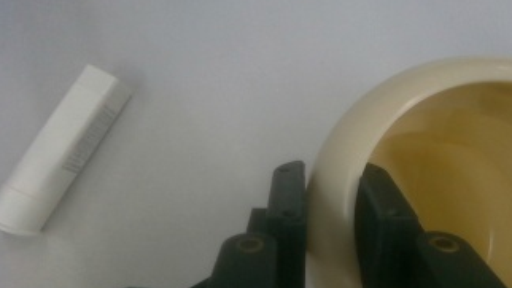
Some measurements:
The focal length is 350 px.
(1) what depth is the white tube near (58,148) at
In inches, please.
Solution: The white tube near (58,148) sits about 6.6 inches away.
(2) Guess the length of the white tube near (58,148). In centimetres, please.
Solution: It measures roughly 8.8 centimetres.
